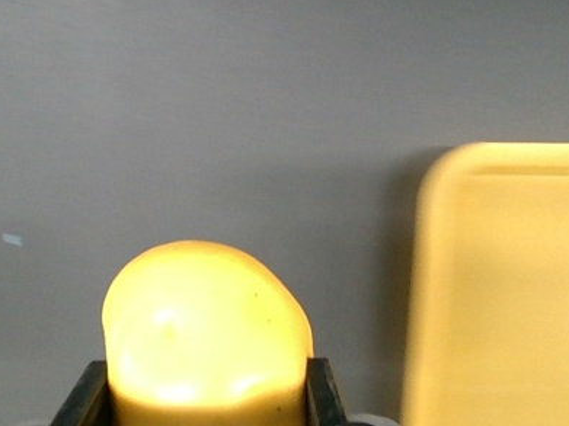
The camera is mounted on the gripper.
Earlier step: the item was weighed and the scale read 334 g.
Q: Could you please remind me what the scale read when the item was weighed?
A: 334 g
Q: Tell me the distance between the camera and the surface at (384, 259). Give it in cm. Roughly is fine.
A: about 38 centimetres
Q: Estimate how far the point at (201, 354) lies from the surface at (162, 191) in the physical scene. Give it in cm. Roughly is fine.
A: about 24 centimetres
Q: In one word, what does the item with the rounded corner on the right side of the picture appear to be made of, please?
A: Plastic
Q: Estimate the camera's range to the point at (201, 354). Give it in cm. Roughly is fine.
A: about 14 centimetres
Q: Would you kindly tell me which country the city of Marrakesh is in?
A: Marrakesh is in Morocco.
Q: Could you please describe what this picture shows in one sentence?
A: A smooth, rounded yellow object is held between the dark fingers of a gripper above a grey surface, with part of a yellow tray-like item on the right.
